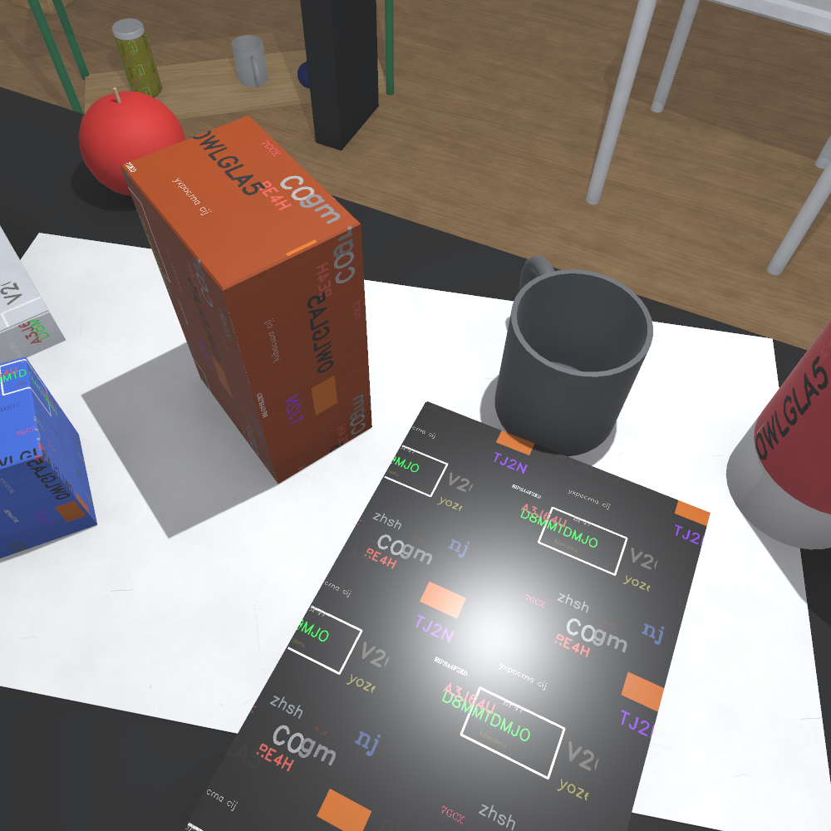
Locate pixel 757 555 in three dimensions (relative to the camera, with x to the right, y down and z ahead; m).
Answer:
(0.185, 0.076, 0.390)

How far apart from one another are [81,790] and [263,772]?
86 millimetres

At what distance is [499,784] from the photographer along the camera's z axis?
309 millimetres

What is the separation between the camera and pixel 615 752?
12.47 inches

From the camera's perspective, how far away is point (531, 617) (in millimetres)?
350

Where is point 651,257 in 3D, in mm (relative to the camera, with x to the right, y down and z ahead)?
(459, -308, 1401)

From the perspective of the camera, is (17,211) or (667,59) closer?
(17,211)

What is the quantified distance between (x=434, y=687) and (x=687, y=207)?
1.396 m

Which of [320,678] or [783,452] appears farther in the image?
[783,452]

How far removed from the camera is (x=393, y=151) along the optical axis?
1.568 meters

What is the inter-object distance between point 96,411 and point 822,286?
1364 millimetres

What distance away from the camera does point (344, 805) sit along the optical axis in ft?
0.994

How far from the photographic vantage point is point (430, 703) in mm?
327

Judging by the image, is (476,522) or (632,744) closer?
(632,744)

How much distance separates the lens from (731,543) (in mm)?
393

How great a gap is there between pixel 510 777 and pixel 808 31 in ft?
7.202

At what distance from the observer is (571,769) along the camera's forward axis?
31.3 centimetres

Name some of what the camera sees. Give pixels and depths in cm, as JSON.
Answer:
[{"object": "mug", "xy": [575, 339], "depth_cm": 44.1}]
